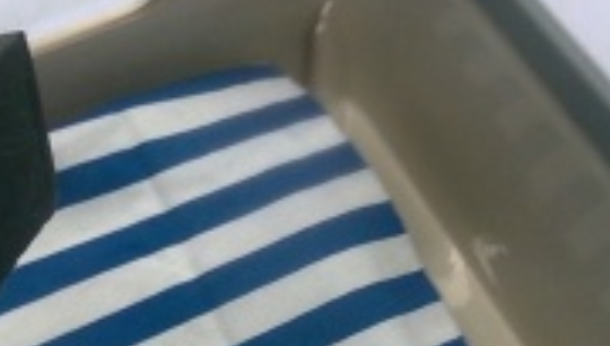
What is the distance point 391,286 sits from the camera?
17.5cm

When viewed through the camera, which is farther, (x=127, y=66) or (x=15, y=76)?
(x=127, y=66)

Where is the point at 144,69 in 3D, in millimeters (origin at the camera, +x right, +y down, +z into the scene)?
(-42, -27, 194)

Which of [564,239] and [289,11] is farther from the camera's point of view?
[289,11]

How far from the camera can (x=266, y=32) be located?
202mm

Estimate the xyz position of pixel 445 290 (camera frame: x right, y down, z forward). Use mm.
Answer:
(39, 32, 202)

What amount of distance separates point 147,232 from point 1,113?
0.10 metres

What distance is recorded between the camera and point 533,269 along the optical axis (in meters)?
0.18

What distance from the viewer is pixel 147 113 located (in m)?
0.19

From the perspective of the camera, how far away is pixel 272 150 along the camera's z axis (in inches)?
7.38

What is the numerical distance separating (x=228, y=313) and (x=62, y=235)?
4.4 centimetres

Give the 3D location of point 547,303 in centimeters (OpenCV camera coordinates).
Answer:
(6.0, 3.2, 17.9)

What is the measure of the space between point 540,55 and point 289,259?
0.242 feet

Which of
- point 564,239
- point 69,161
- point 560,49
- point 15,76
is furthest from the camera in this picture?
point 69,161

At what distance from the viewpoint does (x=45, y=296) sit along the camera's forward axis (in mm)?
175

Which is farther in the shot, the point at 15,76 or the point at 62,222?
the point at 62,222

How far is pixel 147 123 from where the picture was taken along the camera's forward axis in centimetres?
18.8

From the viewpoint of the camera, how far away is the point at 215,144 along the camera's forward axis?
0.618 ft

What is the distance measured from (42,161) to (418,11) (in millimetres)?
109

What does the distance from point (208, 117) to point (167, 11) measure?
0.03 metres

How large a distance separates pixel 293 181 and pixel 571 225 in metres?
0.07

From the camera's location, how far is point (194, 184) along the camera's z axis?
18.5 centimetres

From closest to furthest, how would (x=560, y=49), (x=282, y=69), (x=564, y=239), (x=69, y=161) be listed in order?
(x=560, y=49) < (x=564, y=239) < (x=69, y=161) < (x=282, y=69)
